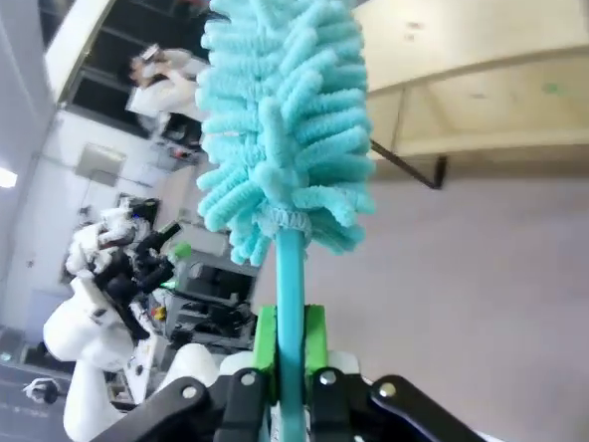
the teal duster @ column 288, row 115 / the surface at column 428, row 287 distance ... 24.9 in.
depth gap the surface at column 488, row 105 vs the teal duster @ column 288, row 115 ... 14.3 in.
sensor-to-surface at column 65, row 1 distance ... 169.7 in.
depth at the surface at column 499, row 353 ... 19.9 in.
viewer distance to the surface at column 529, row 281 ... 19.7 in.
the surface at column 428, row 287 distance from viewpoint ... 26.2 in.
